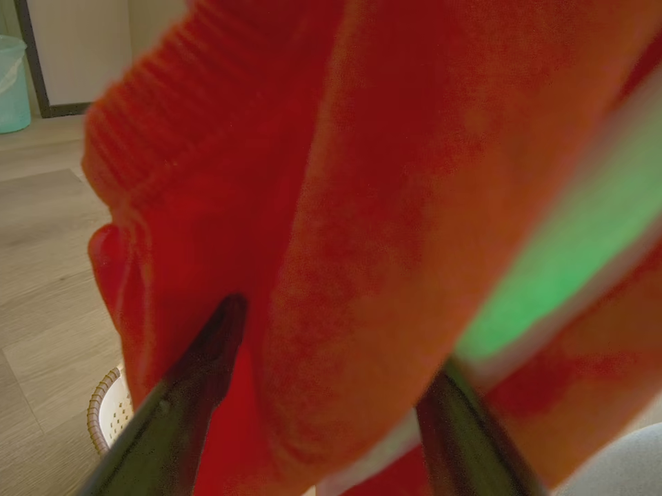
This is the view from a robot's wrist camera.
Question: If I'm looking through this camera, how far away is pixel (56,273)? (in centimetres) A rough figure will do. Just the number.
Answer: 65

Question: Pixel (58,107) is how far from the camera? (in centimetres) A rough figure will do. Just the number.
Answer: 111

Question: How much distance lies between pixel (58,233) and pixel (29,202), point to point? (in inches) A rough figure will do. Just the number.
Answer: 6

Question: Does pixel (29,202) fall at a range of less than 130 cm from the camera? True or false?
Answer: True.

